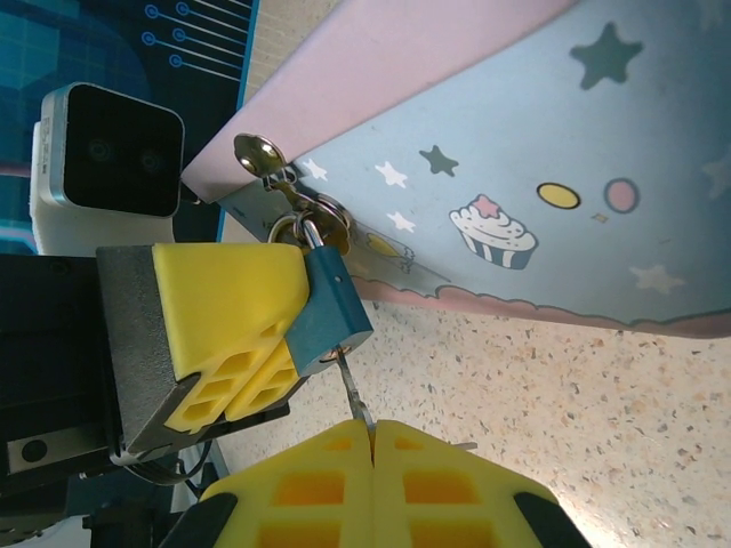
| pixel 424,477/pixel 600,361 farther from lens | pixel 600,361 |
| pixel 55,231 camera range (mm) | 153 |
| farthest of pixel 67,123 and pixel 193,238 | pixel 193,238 |
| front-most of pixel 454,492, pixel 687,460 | pixel 454,492 |
